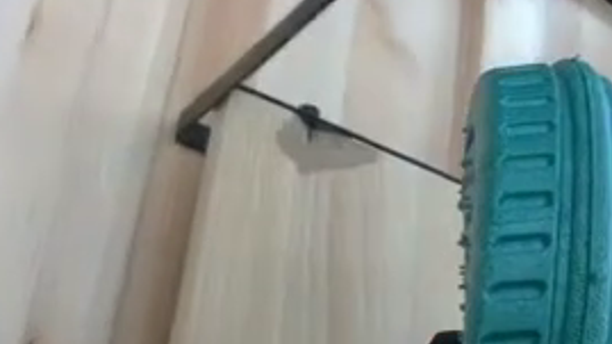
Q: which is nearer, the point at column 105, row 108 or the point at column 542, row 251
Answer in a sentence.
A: The point at column 542, row 251 is in front.
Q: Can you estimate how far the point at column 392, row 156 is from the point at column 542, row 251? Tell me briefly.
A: Estimated: 221 millimetres.
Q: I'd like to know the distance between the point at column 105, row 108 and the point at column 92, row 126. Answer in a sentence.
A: That's roughly 9 millimetres.
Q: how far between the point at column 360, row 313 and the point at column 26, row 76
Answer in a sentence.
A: I get 143 millimetres.
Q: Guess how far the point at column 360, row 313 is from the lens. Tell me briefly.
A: 265 millimetres.
